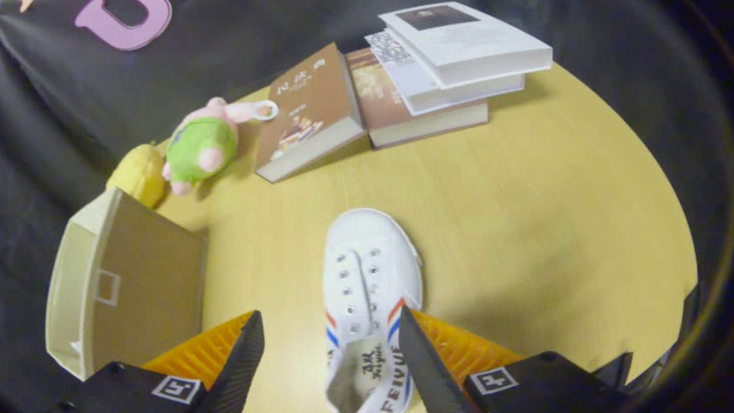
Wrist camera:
Find the depth of the spot at pixel (475, 95). Report lengths in meters.
Answer: approximately 0.309 metres
Figure out whether the spot at pixel (283, 151) or the spot at pixel (369, 279) is nearer the camera.
Answer: the spot at pixel (369, 279)
The spot at pixel (282, 394) is how far from the camera? Report lengths in meters.
Answer: approximately 0.225 metres
camera to the spot at pixel (431, 200) distance pls
Report lengths in meters.
Answer: approximately 0.312 metres
Depth estimate for the spot at pixel (302, 326), please. Report lengths in meters.
Answer: approximately 0.270 metres
